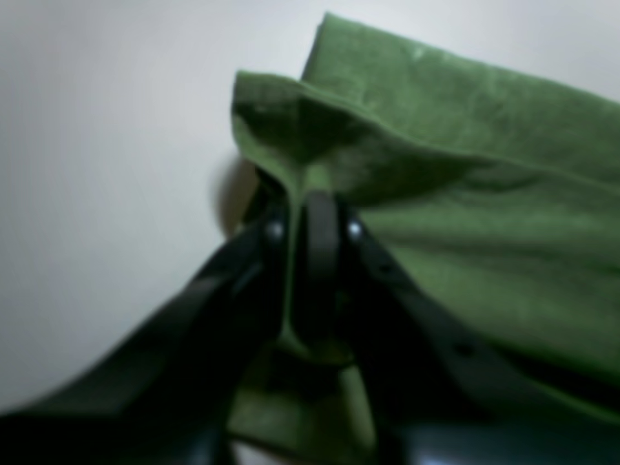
depth of the spot at x=176, y=289 (cm):
12.8
the spot at x=229, y=203 range from camera (cm):
13.4
estimated 3D distance, the spot at x=229, y=203 to the spot at x=472, y=188 (cm):
8.9
the spot at x=126, y=101 depth (from camera) (cm):
14.1
more remote of the spot at x=200, y=41 and the spot at x=472, y=188:
spot at x=200, y=41
the spot at x=40, y=104 range from camera (cm):
14.1
distance from camera to the spot at x=157, y=287 (cm):
12.8
